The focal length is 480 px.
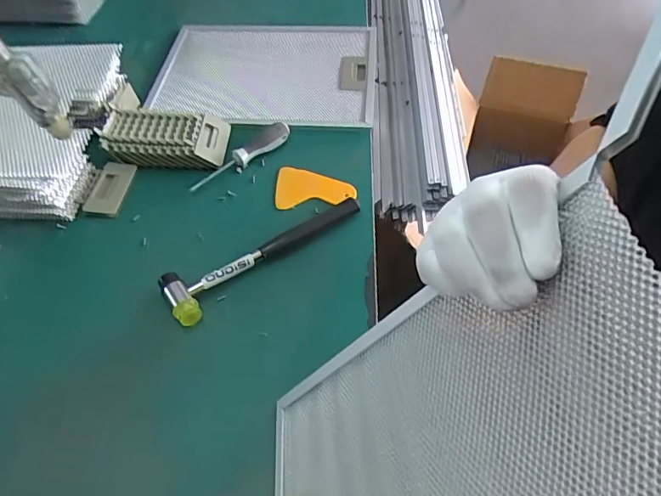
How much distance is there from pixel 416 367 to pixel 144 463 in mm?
278

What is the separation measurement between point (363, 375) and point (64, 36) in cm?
84.7

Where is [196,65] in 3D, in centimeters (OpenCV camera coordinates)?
(-24.6, -33.5, 88.1)

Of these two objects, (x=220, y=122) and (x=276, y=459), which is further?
(x=220, y=122)

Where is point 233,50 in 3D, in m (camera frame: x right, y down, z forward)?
(-0.172, -0.350, 0.851)

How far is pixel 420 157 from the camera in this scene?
131.5cm

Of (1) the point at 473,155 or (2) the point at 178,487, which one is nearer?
(2) the point at 178,487

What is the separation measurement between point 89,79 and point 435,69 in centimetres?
79.3

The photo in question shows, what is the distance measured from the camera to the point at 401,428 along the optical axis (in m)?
0.314

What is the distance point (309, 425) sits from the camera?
394 millimetres

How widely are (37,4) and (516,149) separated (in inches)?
44.50

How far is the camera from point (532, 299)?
236mm

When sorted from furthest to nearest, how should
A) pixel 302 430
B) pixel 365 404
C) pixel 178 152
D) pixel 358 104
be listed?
pixel 358 104 → pixel 178 152 → pixel 302 430 → pixel 365 404

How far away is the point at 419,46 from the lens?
3.561ft

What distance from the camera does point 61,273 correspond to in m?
0.546

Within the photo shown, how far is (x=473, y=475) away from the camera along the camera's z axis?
276 mm

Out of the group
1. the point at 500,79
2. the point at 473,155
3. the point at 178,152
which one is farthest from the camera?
the point at 473,155

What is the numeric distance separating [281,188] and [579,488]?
46.3cm

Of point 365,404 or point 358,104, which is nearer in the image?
point 365,404

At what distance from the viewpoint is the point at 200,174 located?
627 millimetres

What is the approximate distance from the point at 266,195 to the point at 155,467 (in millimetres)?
327

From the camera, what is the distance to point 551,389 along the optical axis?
25.6cm

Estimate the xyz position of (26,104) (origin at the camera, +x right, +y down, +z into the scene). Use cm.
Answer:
(-13.2, -6.3, 20.9)
